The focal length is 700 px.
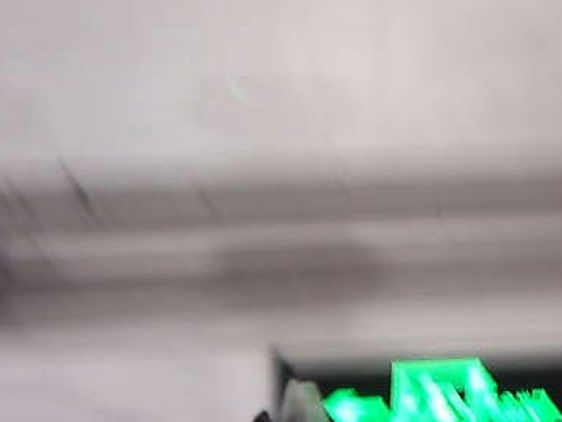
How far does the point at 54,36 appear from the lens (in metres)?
0.337

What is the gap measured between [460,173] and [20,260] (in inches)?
9.41

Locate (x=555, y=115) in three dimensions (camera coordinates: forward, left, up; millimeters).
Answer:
(364, -147, 51)

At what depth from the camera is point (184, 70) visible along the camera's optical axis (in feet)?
1.137

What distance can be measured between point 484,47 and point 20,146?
0.784 ft

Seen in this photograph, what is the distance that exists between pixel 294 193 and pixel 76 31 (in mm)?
136

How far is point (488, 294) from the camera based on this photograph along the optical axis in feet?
1.325

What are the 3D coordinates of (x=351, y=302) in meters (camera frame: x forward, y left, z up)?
(0.402, -0.040, -0.052)

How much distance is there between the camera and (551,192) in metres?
0.386

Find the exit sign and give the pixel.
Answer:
(437, 405)

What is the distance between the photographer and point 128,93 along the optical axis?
35.1 cm

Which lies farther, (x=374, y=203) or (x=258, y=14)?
(x=374, y=203)

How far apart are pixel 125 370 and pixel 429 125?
0.700 feet

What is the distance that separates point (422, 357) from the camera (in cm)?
41.5

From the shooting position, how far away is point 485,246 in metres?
0.395

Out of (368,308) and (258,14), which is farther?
(368,308)

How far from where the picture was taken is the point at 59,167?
0.369 m
